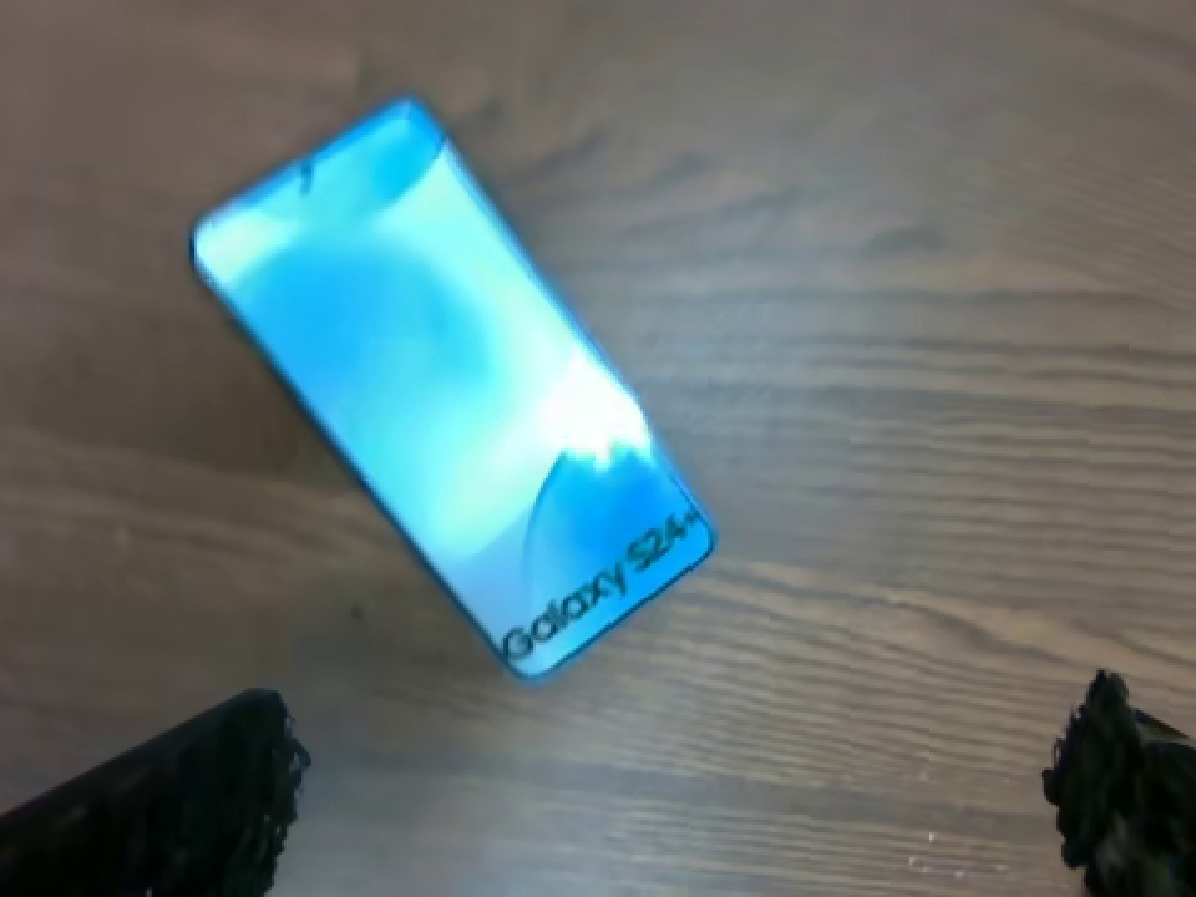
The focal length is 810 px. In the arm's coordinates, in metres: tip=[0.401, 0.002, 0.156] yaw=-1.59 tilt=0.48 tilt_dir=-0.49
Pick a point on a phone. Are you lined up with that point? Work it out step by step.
Phone: at (367, 265)
Going straight down, the gripper lands at: (572, 547)
Gap right in the picture ~ -0.057 m
Gap up in the picture ~ 0.079 m
Picture right, in the arm's axes = (cos(yaw), sin(yaw)) = (cos(-1.59), sin(-1.59)) = (-0.019, -1.000)
Picture up, in the arm's axes = (-sin(yaw), cos(yaw)) = (1.000, -0.019)
Move = gap right * picture right + gap up * picture up = -0.057 * (-0.019, -1.000) + 0.079 * (1.000, -0.019) = (0.080, 0.055) m
New position = tip + move = (0.401, 0.002) + (0.080, 0.055) = (0.481, 0.057) m
Distance to move = sqrt(0.080**2 + 0.055**2) = 0.097 m
Lined up (within 0.02 m)? 0.097 >= 0.02, so no
